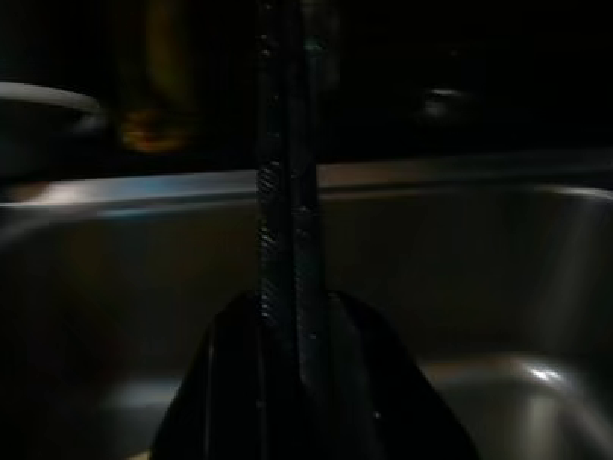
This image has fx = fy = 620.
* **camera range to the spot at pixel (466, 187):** 47.7 centimeters
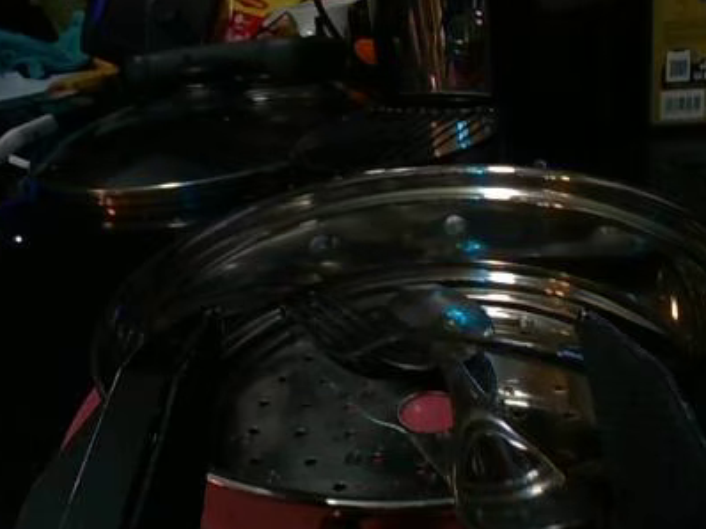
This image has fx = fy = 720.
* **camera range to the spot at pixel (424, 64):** 43.0 centimeters
